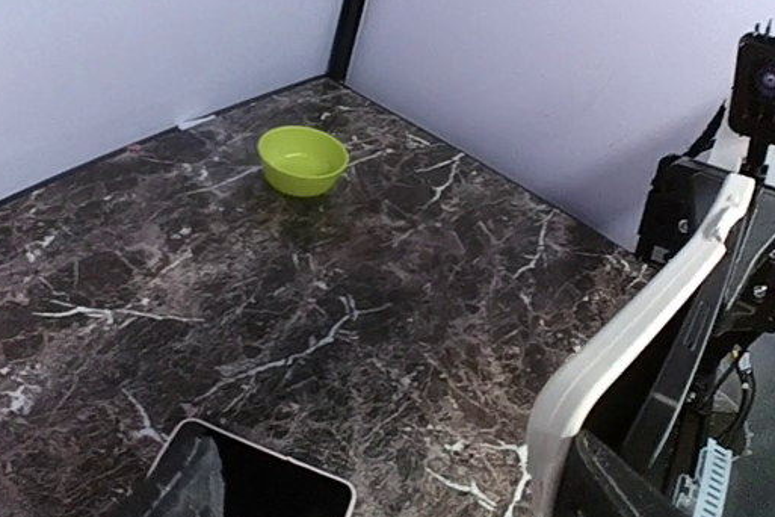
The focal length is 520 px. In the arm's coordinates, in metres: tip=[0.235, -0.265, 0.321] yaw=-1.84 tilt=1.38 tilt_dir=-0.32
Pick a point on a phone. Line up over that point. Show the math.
Phone: at (287, 505)
Where the gripper would land: below the picture
Gap right in the picture ≈ 0.002 m
Gap up in the picture ≈ 0.095 m
Picture right, in the arm's axes = (cos(yaw), sin(yaw)) = (cos(-1.84), sin(-1.84)) = (-0.266, -0.964)
Picture up, in the arm's axes = (-sin(yaw), cos(yaw)) = (0.964, -0.266)
Move = gap right * picture right + gap up * picture up = 0.002 * (-0.266, -0.964) + 0.095 * (0.964, -0.266) = (0.091, -0.027) m
Target = tip + move = (0.235, -0.265) + (0.091, -0.027) = (0.326, -0.292) m
Length of the move = sqrt(0.091^2 + (-0.027)^2) = 0.095 m
Already lined up (within 0.02 m)? 0.095 >= 0.02, so no
